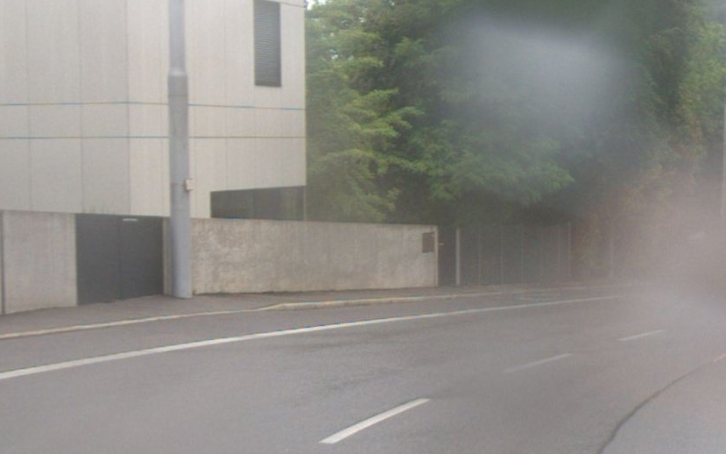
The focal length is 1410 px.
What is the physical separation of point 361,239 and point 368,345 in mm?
12807

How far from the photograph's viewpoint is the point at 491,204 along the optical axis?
39953 millimetres

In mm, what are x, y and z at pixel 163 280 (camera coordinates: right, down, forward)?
(-3428, 882, 24469)

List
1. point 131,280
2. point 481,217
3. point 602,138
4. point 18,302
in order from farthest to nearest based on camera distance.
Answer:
point 602,138 > point 481,217 > point 131,280 > point 18,302

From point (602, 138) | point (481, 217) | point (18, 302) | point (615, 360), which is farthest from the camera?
point (602, 138)

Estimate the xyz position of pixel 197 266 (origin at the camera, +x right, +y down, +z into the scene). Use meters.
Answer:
(-2.96, 0.68, 25.51)

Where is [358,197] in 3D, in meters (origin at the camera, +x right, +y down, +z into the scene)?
(-0.10, -0.68, 34.73)

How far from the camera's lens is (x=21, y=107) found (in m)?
27.6

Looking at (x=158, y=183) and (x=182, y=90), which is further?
(x=158, y=183)

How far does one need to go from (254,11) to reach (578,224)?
1946 cm

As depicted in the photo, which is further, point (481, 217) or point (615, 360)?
point (481, 217)

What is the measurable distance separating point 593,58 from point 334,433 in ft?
98.8

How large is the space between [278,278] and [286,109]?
16.6 ft

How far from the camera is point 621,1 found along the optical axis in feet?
130

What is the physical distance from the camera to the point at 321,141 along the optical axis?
119ft

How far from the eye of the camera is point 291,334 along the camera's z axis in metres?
20.6

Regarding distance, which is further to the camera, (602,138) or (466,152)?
(602,138)

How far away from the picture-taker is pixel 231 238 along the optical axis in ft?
87.3

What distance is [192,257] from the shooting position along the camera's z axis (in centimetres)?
2461

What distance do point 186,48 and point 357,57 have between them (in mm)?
13593

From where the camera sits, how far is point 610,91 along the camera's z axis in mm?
40137

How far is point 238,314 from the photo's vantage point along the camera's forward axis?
23227 mm

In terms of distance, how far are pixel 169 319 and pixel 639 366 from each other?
7.50m
